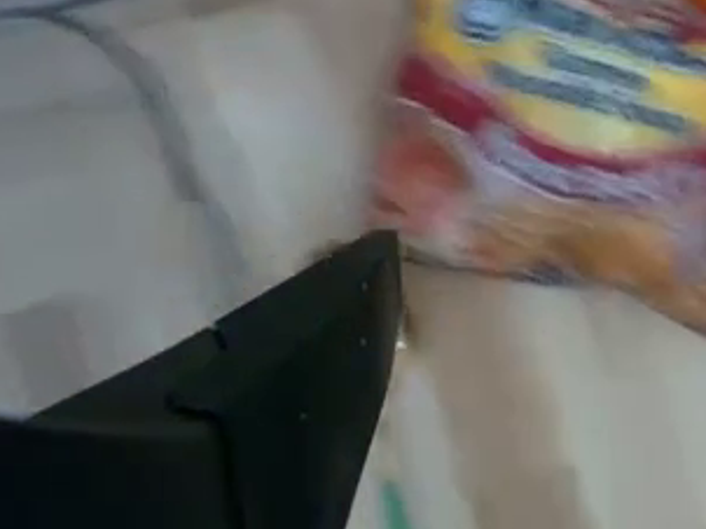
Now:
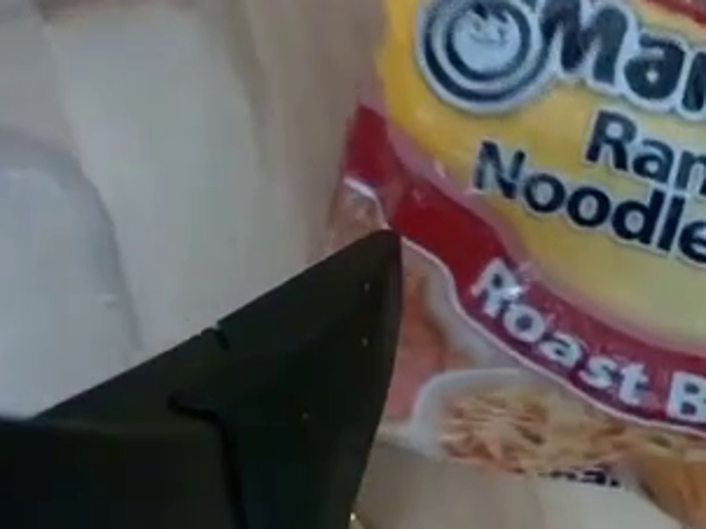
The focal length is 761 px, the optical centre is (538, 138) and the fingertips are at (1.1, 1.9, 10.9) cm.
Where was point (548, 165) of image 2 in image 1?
[522, 69]
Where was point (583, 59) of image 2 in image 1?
[537, 18]
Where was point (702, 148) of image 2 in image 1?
[596, 58]
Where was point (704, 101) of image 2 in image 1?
[598, 37]
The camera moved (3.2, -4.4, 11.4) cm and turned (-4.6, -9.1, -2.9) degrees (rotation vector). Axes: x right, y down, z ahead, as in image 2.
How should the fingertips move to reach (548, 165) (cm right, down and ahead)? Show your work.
Same point in image 1: (522, 69)
Lens distortion: small
Corrected for the turn = (522, 69) rotated by (4.6, 9.1, 2.9) degrees = (649, 8)
Disparity in y = 8 - 165 = -157 px
Pixels from centre = 8 - 138 = -130 px
Depth = (focal length × move down - pixels from centre × move ahead) / disparity = (761 × (-4.4) - (-130) × 11.4) / (-157) = (-3348.4 - (-1482)) / (-157) = -1866.4 / (-157) = 11.9 cm
Right of the camera = (x - centre x) × depth / focal length = (548 - 538) × 11.9 / 761 = 0.2 cm
Down from the camera = (y - centre y) × depth / focal length = (165 - 138) × 11.9 / 761 = 0.4 cm
From the fingertips = (right, down, depth) - fingertips = (0.2, 0.4, 11.9) - (1.1, 1.9, 10.9) = (-0.9, -1.5, 1.0) cm
Would closing now pinch that exact spot? maybe
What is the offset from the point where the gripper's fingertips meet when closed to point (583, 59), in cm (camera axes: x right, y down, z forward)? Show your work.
Same point in image 1: (537, 18)
Lens distortion: small
Corrected for the turn = (537, 18) rotated by (4.6, 9.1, 2.9) degrees = (668, -44)
Disparity in y = -44 - 59 = -103 px
Pixels from centre = -44 - 138 = -182 px
Depth = (focal length × move down - pixels from centre × move ahead) / disparity = (761 × (-4.4) - (-182) × 11.4) / (-103) = (-3348.4 - (-2074.8)) / (-103) = -1273.6 / (-103) = 12.4 cm
Right of the camera = (x - centre x) × depth / focal length = (583 - 538) × 12.4 / 761 = 0.7 cm
Down from the camera = (y - centre y) × depth / focal length = (59 - 138) × 12.4 / 761 = -1.3 cm
From the fingertips = (right, down, depth) - fingertips = (0.7, -1.3, 12.4) - (1.1, 1.9, 10.9) = (-0.4, -3.2, 1.5) cm
Would closing now pinch that exact spot? no
